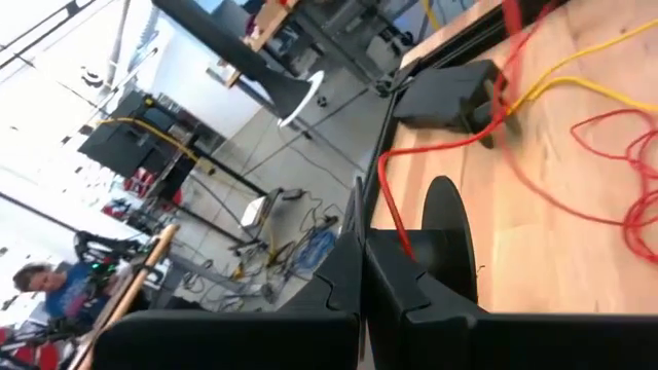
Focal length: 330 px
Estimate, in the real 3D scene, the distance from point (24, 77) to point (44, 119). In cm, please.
51 centimetres
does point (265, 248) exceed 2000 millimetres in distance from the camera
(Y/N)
Y
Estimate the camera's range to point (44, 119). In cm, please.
405 centimetres
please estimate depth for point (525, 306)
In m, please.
0.25 metres
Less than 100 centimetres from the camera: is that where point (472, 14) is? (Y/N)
Y
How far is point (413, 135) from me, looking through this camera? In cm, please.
52 centimetres
